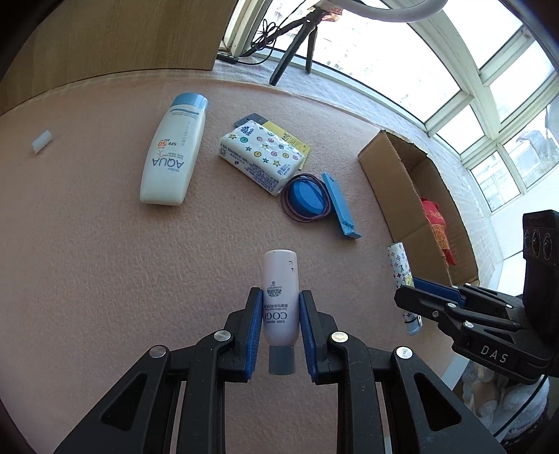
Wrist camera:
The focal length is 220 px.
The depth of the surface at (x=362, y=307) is 7.7 in.
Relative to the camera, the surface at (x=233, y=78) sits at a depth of 11.2 in.
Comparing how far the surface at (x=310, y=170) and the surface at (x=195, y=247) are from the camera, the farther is the surface at (x=310, y=170).
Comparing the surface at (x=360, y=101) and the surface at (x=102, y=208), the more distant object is the surface at (x=360, y=101).
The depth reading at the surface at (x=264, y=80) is 12.4 in.
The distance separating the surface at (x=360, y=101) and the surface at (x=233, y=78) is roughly 14.9 in.
